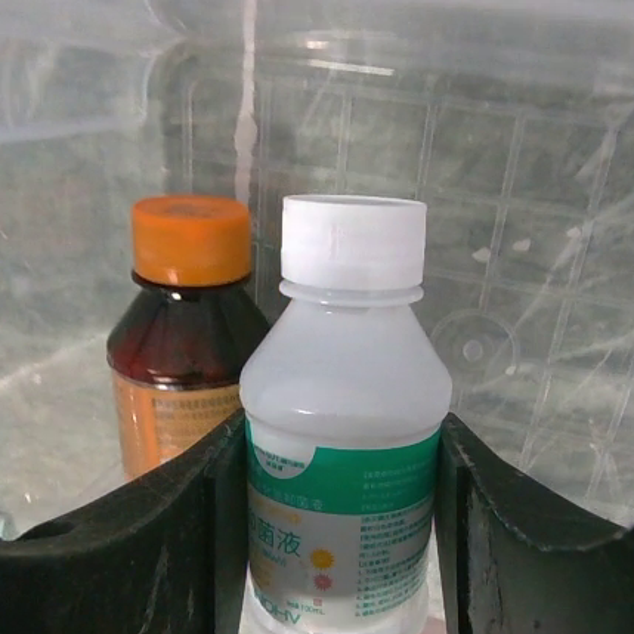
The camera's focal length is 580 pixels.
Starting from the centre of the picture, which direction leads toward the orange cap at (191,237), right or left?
left
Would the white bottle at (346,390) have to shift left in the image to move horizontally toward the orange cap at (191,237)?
yes
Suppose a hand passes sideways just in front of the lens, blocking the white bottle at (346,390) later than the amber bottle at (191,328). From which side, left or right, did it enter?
left
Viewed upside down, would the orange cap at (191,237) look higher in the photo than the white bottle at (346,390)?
no
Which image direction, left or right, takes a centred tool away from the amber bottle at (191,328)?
right
